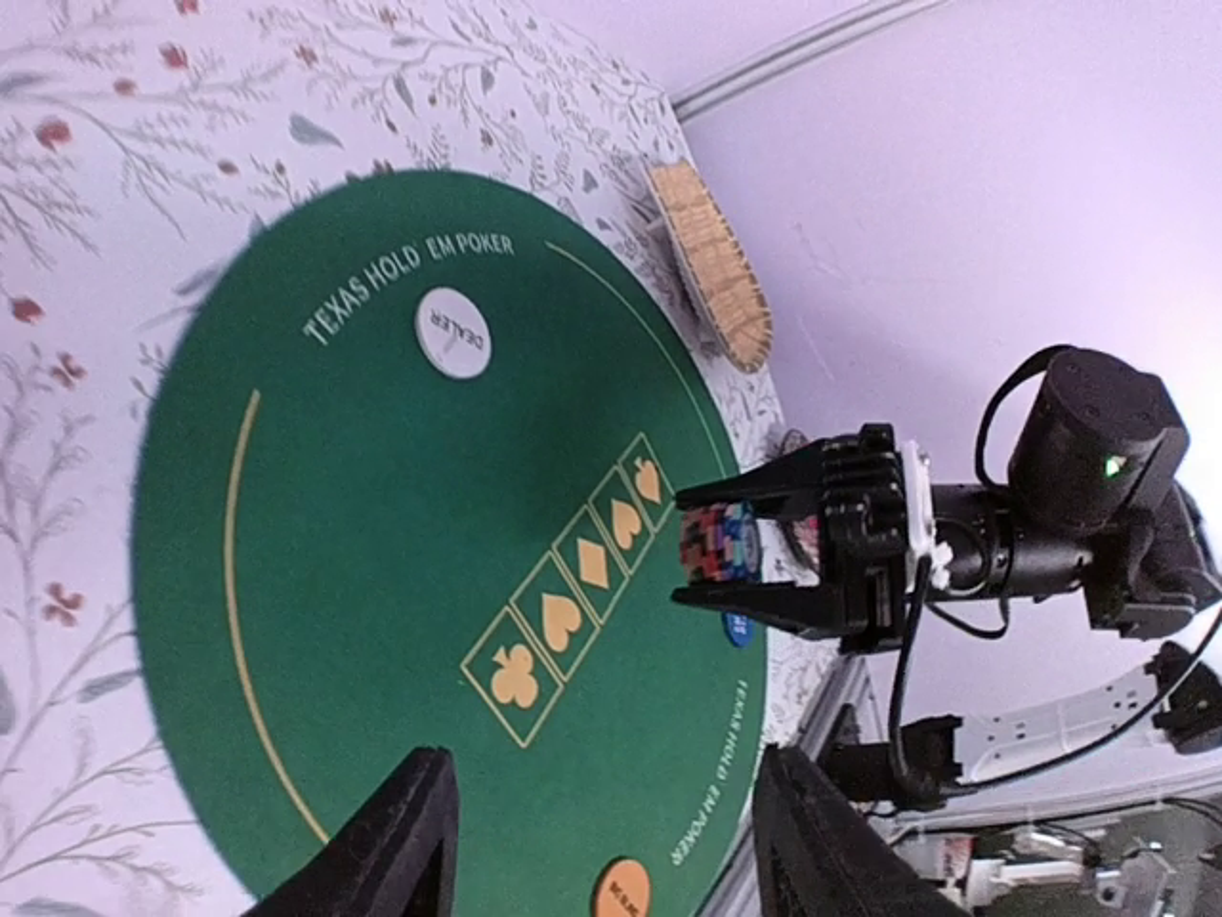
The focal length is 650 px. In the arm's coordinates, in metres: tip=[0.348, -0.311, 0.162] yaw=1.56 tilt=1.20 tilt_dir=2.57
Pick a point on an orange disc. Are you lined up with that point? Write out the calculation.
Orange disc: pixel (621, 896)
Where the gripper would land if it went straight down: (223, 730)
Gap right in the image ~ 0.222 m
Gap up in the image ~ -0.082 m
Image right, in the arm's axes = (cos(yaw), sin(yaw)) = (cos(1.56), sin(1.56)) = (0.011, 1.000)
Image up, in the arm's axes = (-sin(yaw), cos(yaw)) = (-1.000, 0.011)
Move = gap right * image right + gap up * image up = 0.222 * (0.011, 1.000) + (-0.082) * (-1.000, 0.011) = (0.084, 0.221) m
Target = tip + move = (0.348, -0.311) + (0.084, 0.221) = (0.432, -0.090) m
Distance to move = sqrt(0.084**2 + 0.221**2) = 0.236 m
Lined up (within 0.02 m)? 0.236 >= 0.02, so no
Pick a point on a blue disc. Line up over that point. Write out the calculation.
Blue disc: pixel (739, 640)
Where the gripper would land if it went straight down: (223, 730)
Gap right in the image ~ 0.374 m
Gap up in the image ~ 0.087 m
Image right, in the arm's axes = (cos(yaw), sin(yaw)) = (cos(1.56), sin(1.56)) = (0.011, 1.000)
Image up, in the arm's axes = (-sin(yaw), cos(yaw)) = (-1.000, 0.011)
Move = gap right * image right + gap up * image up = 0.374 * (0.011, 1.000) + 0.087 * (-1.000, 0.011) = (-0.083, 0.375) m
Target = tip + move = (0.348, -0.311) + (-0.083, 0.375) = (0.265, 0.064) m
Distance to move = sqrt((-0.083)**2 + 0.375**2) = 0.384 m
Lined up before the move (within 0.02 m)? 0.384 >= 0.02, so no
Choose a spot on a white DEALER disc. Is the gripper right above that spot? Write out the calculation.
White DEALER disc: pixel (451, 329)
Where the gripper would land if it went straight down: (223, 730)
Gap right in the image ~ 0.073 m
Gap up in the image ~ 0.198 m
Image right, in the arm's axes = (cos(yaw), sin(yaw)) = (cos(1.56), sin(1.56)) = (0.011, 1.000)
Image up, in the arm's axes = (-sin(yaw), cos(yaw)) = (-1.000, 0.011)
Move = gap right * image right + gap up * image up = 0.073 * (0.011, 1.000) + 0.198 * (-1.000, 0.011) = (-0.197, 0.075) m
Target = tip + move = (0.348, -0.311) + (-0.197, 0.075) = (0.151, -0.236) m
Distance to move = sqrt((-0.197)**2 + 0.075**2) = 0.211 m
Lined up (within 0.02 m)? 0.211 >= 0.02, so no
